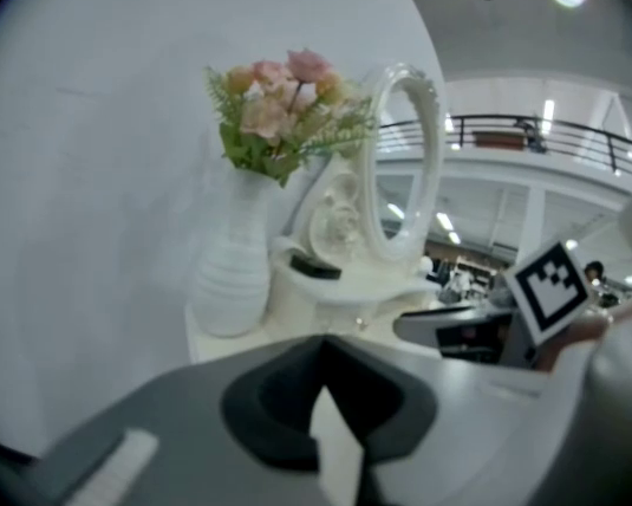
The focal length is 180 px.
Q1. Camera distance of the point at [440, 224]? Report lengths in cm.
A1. 368.3 centimetres

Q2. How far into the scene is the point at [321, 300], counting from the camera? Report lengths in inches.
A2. 8.1 inches

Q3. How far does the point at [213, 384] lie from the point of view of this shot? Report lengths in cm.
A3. 4.9 centimetres

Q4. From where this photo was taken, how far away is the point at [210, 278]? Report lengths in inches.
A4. 7.0 inches

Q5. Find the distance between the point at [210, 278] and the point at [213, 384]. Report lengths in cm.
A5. 15.2 centimetres

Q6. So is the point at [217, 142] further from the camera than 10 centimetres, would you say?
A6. Yep

